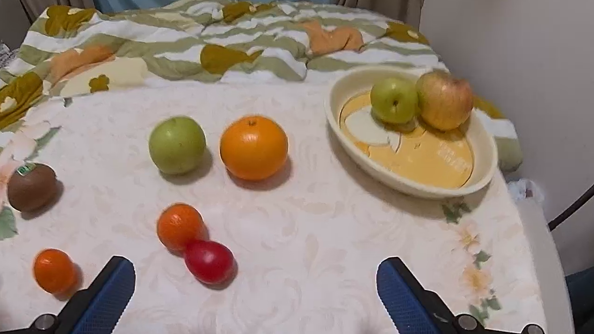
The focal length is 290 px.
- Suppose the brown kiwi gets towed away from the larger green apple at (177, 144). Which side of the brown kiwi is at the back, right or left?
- right
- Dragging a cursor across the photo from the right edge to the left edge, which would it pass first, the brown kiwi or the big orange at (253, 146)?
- the big orange
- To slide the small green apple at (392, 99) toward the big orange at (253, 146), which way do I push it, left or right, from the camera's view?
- left
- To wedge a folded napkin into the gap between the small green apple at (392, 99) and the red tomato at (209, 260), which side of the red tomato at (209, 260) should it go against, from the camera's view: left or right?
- right
